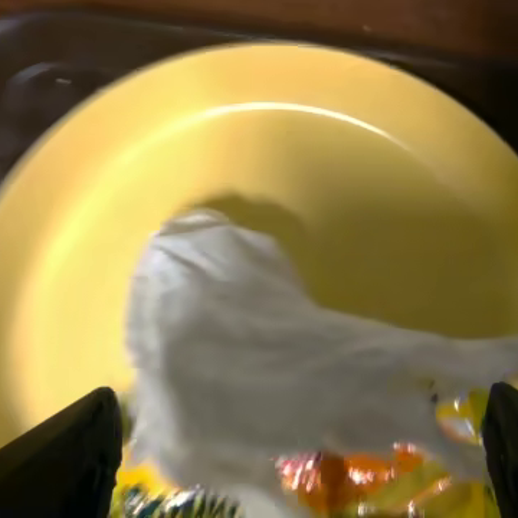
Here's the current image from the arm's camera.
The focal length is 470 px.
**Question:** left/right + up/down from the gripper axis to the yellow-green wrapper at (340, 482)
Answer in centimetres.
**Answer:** right 1.2 cm, down 3.4 cm

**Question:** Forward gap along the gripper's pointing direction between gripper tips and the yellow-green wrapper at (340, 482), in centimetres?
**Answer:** approx. 1.6 cm

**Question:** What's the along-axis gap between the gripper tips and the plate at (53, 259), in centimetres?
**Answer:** approx. 6.8 cm

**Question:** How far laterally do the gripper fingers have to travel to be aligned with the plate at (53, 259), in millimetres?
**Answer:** left 80 mm

